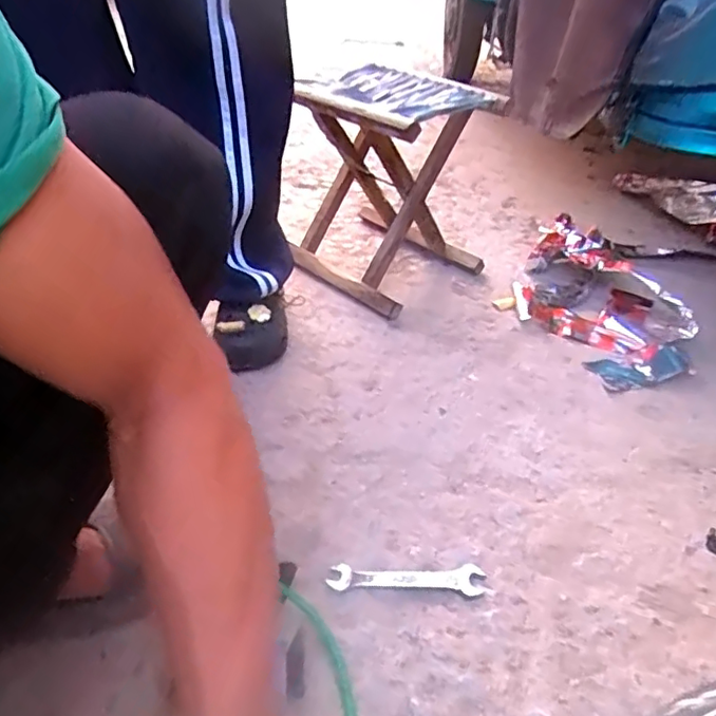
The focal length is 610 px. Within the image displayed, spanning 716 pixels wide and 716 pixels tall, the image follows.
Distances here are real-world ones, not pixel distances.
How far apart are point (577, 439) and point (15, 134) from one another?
70.0 cm

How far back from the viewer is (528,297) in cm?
101.0

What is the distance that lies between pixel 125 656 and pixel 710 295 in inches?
39.45

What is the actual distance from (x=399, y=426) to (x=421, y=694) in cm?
33.2

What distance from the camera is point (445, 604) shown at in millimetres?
586

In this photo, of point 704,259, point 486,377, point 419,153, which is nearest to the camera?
point 486,377

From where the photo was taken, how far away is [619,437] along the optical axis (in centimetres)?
77.0

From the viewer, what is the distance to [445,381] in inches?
34.02

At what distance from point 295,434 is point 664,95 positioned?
760 millimetres

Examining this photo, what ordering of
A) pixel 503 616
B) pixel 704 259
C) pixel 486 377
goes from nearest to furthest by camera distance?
1. pixel 503 616
2. pixel 486 377
3. pixel 704 259

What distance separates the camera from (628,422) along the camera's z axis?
800 mm

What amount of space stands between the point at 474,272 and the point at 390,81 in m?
0.37

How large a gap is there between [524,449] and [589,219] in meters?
0.81

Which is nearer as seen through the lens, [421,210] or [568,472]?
[568,472]

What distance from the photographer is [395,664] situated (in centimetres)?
53.8

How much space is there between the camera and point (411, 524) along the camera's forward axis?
665 millimetres

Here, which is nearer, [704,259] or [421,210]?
[421,210]

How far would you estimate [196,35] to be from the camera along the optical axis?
710mm

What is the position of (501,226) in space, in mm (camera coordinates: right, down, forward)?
(306, -281, 1294)

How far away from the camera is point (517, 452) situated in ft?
2.47

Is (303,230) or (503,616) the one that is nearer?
(503,616)

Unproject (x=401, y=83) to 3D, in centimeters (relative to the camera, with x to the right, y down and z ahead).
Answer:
(7.7, -48.0, 106.0)

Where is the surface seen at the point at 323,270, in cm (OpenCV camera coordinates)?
(-6.1, -15.4, 107.1)
